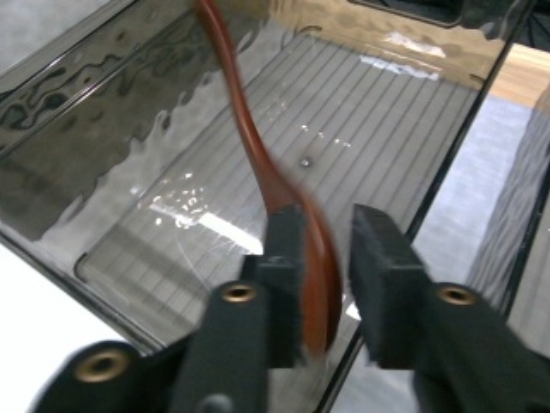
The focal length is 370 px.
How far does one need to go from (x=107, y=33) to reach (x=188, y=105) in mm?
64

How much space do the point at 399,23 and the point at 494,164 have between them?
0.400 feet

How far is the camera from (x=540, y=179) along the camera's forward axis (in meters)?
0.128

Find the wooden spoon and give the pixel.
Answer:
[274, 178]

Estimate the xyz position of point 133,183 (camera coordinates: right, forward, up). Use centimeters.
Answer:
(-8.5, 22.8, 1.4)

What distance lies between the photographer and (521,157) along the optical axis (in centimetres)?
19.3

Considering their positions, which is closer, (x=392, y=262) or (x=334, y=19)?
(x=392, y=262)

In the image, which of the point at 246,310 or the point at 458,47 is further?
the point at 458,47

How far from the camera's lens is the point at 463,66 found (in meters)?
0.252

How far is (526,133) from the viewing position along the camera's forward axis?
0.218m

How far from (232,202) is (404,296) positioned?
6.23 inches

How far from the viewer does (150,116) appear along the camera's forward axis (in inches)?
8.85

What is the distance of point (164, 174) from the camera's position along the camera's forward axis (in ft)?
0.773

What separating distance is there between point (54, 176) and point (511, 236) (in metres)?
0.206

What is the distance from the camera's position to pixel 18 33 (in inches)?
11.88

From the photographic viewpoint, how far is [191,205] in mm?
221

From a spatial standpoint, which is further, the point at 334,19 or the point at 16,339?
the point at 334,19

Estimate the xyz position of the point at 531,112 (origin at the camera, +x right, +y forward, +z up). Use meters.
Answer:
(0.166, 0.234, 0.060)
